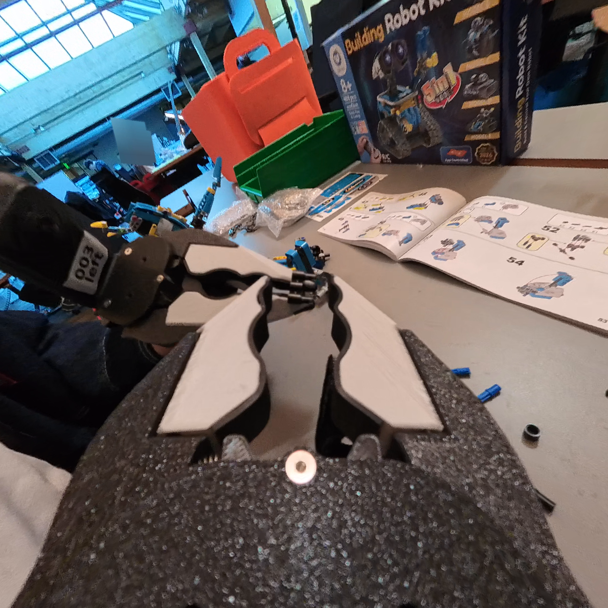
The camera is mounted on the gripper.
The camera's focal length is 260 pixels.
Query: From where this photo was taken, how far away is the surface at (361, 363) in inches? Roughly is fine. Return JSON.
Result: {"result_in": 3}
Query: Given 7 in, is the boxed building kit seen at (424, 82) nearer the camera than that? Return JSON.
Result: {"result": false}
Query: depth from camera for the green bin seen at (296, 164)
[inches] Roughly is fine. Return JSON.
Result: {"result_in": 22}
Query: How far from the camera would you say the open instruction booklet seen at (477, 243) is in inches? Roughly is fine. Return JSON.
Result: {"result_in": 10}
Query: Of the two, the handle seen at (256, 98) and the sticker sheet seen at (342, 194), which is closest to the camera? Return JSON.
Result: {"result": "sticker sheet"}
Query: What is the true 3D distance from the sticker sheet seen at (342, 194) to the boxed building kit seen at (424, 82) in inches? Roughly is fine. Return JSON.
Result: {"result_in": 8}
